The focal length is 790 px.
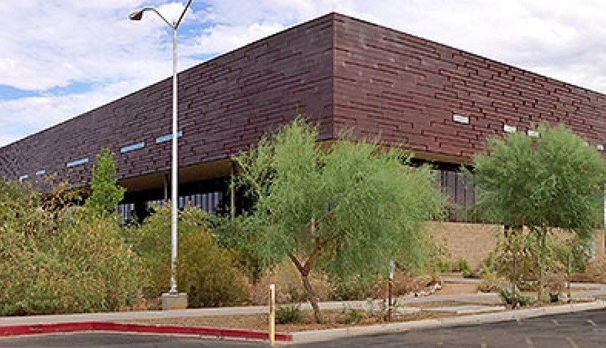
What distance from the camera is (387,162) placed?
1931cm

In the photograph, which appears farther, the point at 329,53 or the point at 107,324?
the point at 329,53

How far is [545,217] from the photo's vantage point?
3009cm

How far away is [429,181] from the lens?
2264 centimetres

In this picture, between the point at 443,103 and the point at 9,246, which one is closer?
the point at 9,246

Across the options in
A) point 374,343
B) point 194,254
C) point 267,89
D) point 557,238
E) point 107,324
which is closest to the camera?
point 374,343

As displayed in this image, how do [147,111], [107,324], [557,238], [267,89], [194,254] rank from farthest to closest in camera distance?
[147,111] > [267,89] > [557,238] > [194,254] > [107,324]

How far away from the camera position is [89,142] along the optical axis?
61.2m

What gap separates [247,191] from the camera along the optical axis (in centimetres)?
2067

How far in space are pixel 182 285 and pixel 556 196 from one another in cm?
1420

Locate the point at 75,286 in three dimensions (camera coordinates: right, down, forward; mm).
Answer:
(-6437, 3187, 22273)

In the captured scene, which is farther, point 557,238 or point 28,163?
point 28,163

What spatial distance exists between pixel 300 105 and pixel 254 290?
11620 millimetres

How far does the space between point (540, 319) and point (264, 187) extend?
9.24m

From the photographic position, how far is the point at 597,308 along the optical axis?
89.7 feet

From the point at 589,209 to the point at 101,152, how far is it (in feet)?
130

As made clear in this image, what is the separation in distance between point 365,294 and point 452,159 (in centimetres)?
1778

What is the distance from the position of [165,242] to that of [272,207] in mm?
11986

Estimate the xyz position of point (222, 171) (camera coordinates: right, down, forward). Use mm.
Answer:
(-5395, -191, 52928)

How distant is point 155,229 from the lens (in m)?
31.2

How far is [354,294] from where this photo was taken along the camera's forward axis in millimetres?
28410

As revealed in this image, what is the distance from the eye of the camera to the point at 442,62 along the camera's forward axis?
41.4 m

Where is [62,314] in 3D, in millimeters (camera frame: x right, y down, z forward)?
(-6678, 3900, 21849)
